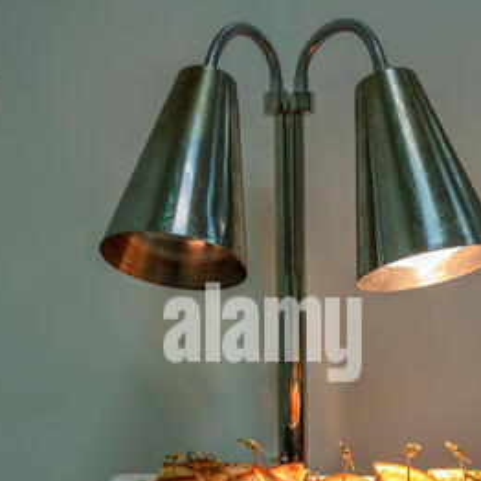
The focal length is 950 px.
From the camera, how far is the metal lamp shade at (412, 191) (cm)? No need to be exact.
Close to 95 cm.
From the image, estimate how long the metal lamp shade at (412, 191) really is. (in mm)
I'd guess 220 mm.
